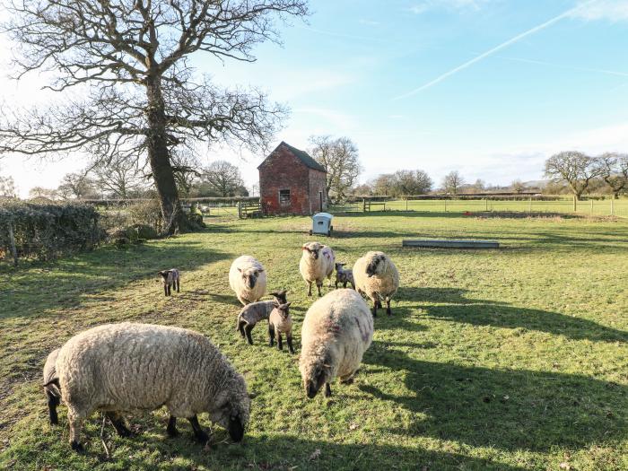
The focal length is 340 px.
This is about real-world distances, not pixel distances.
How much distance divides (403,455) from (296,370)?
7.40ft

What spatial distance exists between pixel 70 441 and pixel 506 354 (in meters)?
6.56

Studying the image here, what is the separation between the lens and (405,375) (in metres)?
5.45

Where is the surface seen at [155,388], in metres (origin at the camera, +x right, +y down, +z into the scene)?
(-1.81, 1.75, 3.91)

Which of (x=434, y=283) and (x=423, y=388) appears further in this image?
(x=434, y=283)

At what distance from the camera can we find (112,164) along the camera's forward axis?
20.6 meters

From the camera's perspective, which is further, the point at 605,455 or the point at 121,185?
the point at 121,185

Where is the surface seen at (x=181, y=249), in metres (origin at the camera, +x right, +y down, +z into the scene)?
(-6.65, 0.72, 17.22)

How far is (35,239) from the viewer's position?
548 inches

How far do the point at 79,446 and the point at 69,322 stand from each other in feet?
15.9

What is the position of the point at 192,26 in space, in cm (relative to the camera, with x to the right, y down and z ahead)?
(-743, -1277, 2092)

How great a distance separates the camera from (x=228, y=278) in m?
11.6

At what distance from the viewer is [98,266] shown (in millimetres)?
13586

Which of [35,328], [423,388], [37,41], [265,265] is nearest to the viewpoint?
[423,388]

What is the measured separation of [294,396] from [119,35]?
22259 millimetres

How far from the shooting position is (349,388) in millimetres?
5168

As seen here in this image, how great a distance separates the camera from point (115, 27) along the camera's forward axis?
19.0 metres

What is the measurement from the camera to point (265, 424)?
4.37m

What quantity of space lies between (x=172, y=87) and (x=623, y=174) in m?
69.7

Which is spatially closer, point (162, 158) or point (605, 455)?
point (605, 455)

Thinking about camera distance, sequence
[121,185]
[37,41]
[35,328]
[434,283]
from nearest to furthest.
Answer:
[35,328]
[434,283]
[37,41]
[121,185]

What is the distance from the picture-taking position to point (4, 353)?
624cm

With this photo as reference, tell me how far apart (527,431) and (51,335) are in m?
8.49
